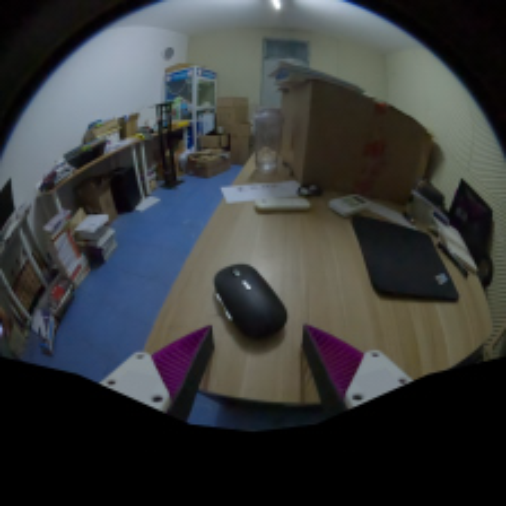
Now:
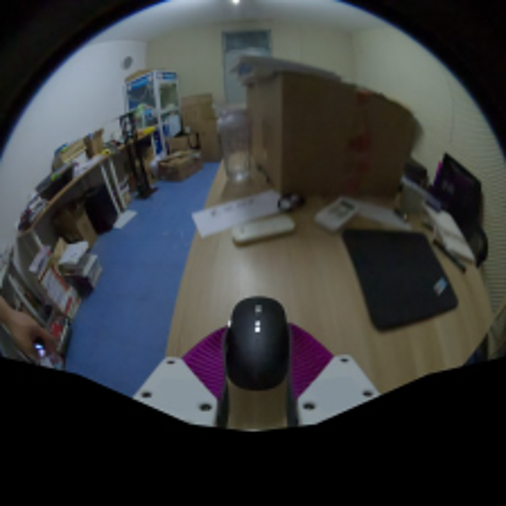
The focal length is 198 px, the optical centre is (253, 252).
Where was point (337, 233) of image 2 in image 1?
[347, 218]
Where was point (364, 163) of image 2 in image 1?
[378, 167]
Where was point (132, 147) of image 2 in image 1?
[164, 137]
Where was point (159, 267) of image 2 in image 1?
[174, 251]
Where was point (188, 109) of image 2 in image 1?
[223, 110]
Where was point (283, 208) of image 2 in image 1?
[302, 194]
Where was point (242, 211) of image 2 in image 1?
[266, 190]
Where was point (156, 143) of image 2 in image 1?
[188, 138]
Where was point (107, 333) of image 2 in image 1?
[109, 303]
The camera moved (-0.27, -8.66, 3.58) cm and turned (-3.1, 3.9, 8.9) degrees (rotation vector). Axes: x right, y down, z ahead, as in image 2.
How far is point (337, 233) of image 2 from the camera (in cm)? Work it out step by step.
Same point in image 1: (347, 218)
Lens distortion: too large to triangulate
Depth ~ 36.9 cm
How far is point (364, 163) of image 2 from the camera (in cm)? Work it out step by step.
Same point in image 1: (378, 167)
Lens distortion: too large to triangulate
Depth ~ 41.0 cm
